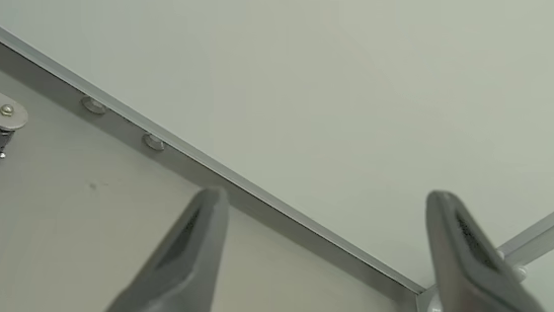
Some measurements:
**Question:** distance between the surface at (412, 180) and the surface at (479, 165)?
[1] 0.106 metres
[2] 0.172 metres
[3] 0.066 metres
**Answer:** 1

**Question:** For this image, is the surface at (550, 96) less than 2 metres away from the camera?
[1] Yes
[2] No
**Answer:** 1

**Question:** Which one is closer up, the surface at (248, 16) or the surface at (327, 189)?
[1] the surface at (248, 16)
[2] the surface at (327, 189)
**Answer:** 1

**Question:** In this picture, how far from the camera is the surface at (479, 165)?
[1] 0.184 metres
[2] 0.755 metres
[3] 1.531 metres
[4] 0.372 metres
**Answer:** 2

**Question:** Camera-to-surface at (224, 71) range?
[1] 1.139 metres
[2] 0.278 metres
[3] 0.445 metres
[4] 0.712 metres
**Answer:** 4

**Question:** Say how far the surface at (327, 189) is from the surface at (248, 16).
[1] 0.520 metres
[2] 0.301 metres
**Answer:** 2

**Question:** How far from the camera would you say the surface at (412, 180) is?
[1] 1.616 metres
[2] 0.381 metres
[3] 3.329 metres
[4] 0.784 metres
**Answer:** 4

